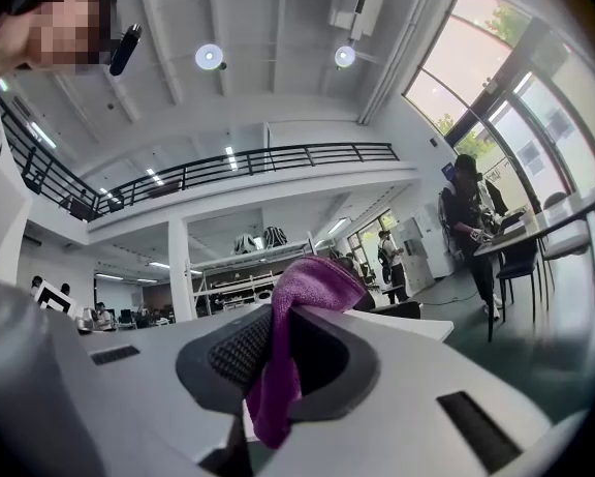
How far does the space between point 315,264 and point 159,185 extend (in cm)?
374.4

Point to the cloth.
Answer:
(280, 378)

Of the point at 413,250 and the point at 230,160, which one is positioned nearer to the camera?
the point at 230,160

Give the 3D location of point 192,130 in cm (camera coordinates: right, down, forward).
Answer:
(-264.8, -274.0, 293.2)

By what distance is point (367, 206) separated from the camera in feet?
15.752

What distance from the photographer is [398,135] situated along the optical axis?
3.356 meters

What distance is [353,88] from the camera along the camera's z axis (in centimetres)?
362.5

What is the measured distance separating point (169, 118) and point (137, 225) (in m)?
3.305

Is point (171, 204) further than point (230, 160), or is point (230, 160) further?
point (230, 160)

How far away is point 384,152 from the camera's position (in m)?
3.609

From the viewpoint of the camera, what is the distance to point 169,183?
7.917 feet

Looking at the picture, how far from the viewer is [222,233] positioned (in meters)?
3.727

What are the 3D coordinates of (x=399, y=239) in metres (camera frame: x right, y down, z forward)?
(2.796, 0.060, 3.946)

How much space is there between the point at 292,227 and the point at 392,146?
3719 mm

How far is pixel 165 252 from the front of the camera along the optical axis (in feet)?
12.109

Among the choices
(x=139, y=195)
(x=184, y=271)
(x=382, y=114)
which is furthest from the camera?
(x=382, y=114)

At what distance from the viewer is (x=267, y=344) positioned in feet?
0.314

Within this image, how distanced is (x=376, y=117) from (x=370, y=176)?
2.696 metres
